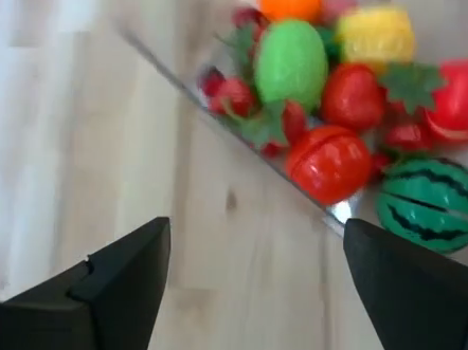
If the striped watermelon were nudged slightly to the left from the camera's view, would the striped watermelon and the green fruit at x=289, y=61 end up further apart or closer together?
Closer together.
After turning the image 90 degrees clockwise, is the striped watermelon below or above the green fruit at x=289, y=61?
Below.
